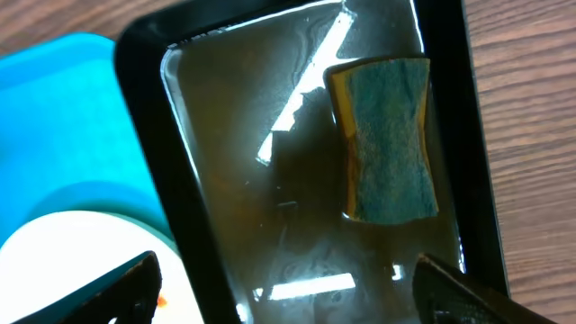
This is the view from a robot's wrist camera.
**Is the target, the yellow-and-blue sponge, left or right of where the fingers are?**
Right.

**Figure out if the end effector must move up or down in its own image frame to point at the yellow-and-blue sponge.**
Up.

